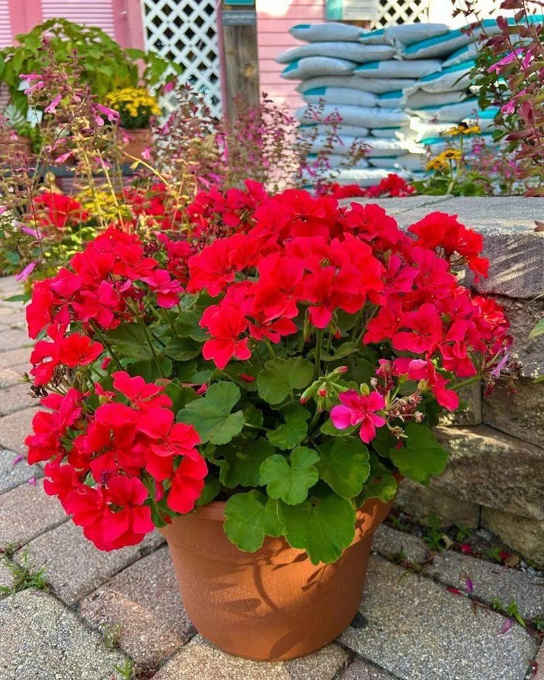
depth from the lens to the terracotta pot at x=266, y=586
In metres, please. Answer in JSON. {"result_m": 1.223}
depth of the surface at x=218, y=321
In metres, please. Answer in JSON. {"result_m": 1.069}
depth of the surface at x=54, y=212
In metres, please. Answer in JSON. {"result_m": 1.775}
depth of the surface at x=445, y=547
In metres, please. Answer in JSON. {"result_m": 1.492}
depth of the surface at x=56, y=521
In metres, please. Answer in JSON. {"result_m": 1.596}
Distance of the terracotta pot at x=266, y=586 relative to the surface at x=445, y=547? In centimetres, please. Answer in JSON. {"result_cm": 38.8}
